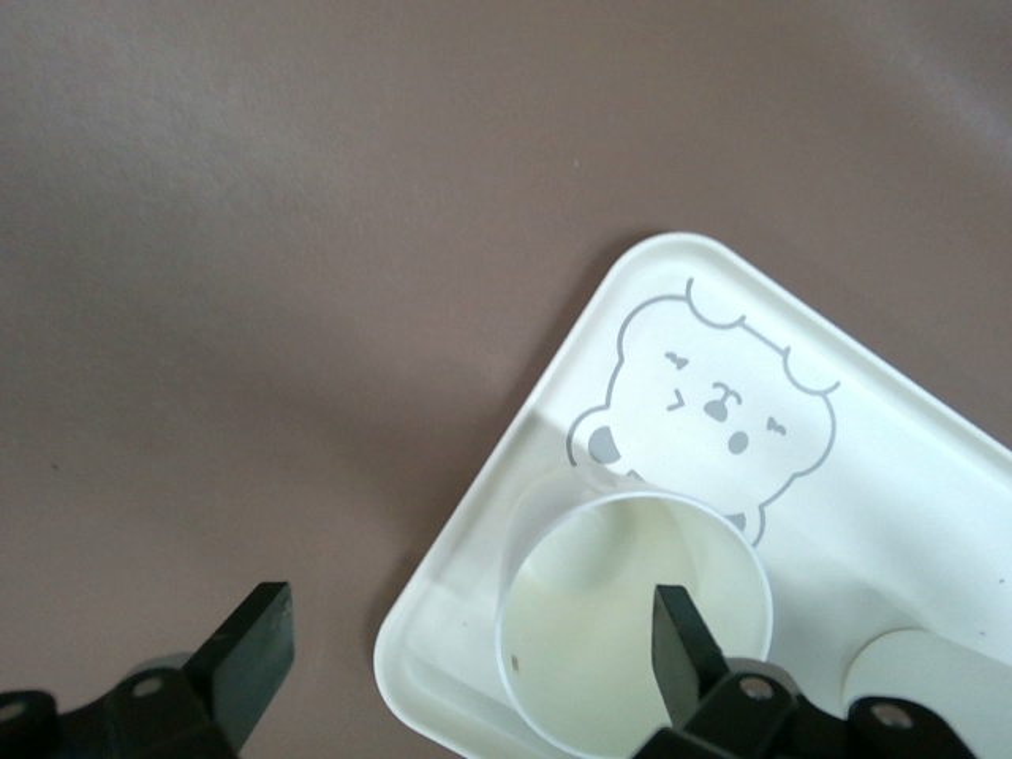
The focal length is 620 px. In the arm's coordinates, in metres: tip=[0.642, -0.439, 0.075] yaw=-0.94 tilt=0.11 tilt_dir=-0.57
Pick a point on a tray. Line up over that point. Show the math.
Tray: pixel (698, 380)
Where the gripper would land: (464, 538)
Error right in the picture ≈ 0.095 m
Error up in the picture ≈ 0.059 m
Picture right, in the arm's axes = (cos(yaw), sin(yaw)) = (cos(-0.94), sin(-0.94)) = (0.590, -0.808)
Picture up, in the arm's axes = (-sin(yaw), cos(yaw)) = (0.808, 0.590)
Move = error right × picture right + error up × picture up = 0.095 × (0.590, -0.808) + 0.059 × (0.808, 0.590) = (0.104, -0.042) m
New position = tip + move = (0.642, -0.439) + (0.104, -0.042) = (0.746, -0.481) m
Distance to move = √(0.104² + (-0.042)²) = 0.112 m
Lined up to begin with (within 0.02 m)? 0.112 ≥ 0.02, so no
